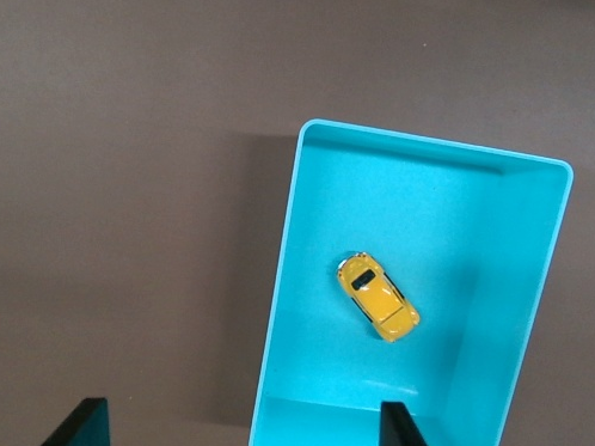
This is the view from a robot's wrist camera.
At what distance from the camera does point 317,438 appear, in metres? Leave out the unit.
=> 0.466
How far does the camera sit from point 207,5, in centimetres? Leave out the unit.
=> 46.2
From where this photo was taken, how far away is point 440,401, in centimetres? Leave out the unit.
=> 53.4
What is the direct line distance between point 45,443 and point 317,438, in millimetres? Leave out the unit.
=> 396
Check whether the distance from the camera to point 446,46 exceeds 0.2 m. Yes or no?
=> yes
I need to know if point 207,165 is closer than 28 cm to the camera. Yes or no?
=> no
